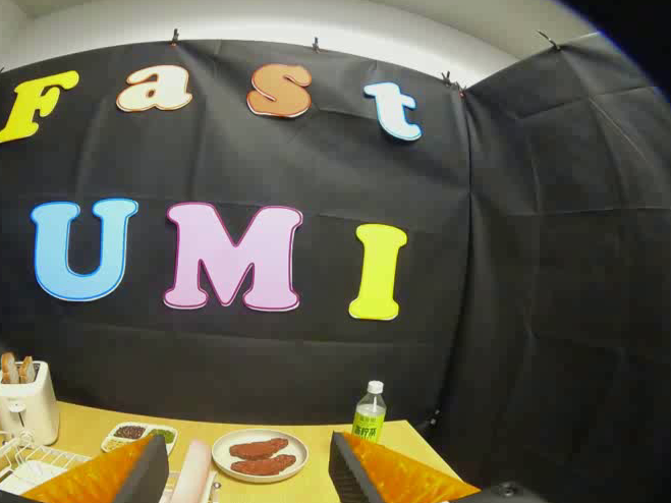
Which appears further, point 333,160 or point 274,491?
point 333,160

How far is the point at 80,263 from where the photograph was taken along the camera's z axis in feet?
2.174

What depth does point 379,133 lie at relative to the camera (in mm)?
1003

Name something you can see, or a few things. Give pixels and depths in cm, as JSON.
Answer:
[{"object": "green bottle", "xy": [368, 411], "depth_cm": 56.3}]

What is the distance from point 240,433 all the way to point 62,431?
425mm

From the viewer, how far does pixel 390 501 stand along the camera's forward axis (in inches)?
2.88

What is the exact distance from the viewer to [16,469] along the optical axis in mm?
242

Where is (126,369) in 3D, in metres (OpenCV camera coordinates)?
(-0.521, 0.334, 0.672)

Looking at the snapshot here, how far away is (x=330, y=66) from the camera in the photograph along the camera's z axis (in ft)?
3.226

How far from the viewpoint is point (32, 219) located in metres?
0.623

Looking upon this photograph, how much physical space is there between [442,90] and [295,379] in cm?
131.4

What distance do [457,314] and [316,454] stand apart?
2.244ft

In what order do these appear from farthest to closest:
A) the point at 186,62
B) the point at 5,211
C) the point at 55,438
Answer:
the point at 186,62 → the point at 5,211 → the point at 55,438

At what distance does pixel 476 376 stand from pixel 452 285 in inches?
13.42

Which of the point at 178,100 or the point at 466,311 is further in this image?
the point at 466,311

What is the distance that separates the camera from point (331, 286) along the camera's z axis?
0.886 meters

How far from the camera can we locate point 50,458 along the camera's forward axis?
1.055 feet

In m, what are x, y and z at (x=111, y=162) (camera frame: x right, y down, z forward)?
(-0.569, -0.306, 0.720)
